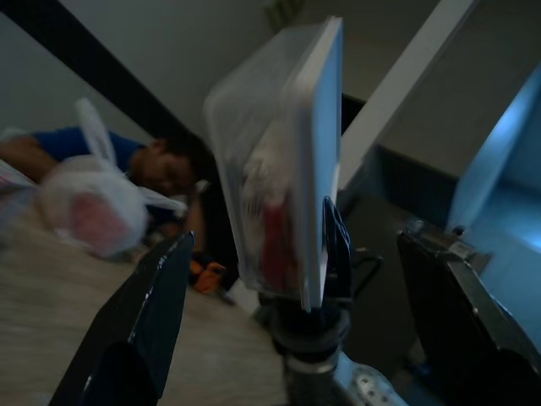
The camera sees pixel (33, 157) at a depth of 84.3 cm.
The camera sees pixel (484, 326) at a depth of 6.8 cm.
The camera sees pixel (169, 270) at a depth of 8.9 cm.
